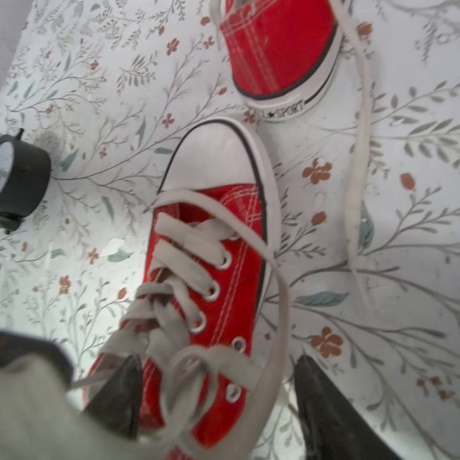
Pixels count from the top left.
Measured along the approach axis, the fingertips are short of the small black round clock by 211 mm.
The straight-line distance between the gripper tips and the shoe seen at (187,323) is 34 mm.
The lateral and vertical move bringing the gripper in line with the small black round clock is 229 mm to the left and 5 mm up.
